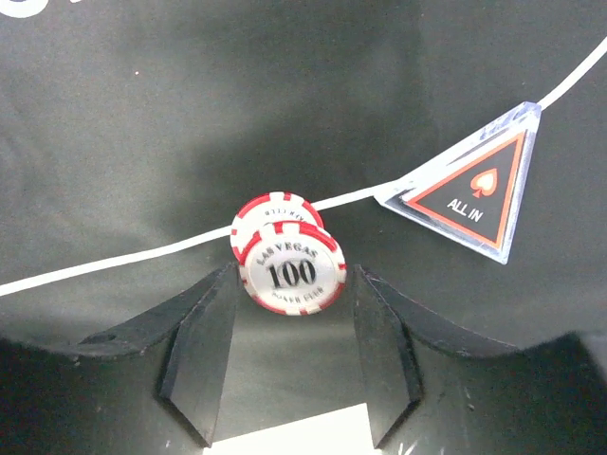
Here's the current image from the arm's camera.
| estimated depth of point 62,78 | 12.6 cm |
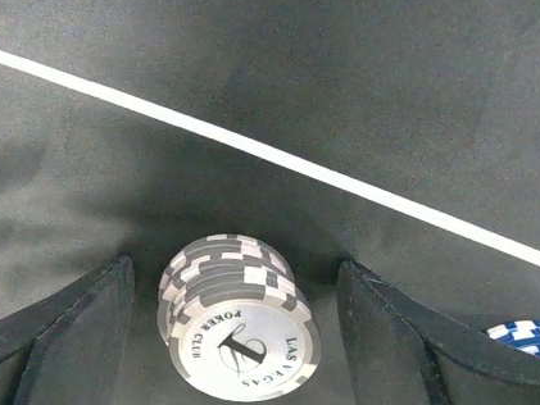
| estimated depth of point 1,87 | 12.2 cm |
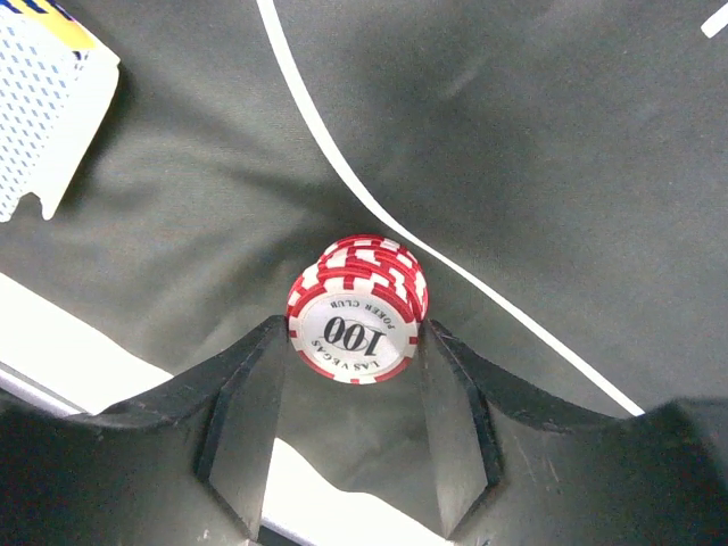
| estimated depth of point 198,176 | 14.9 cm |
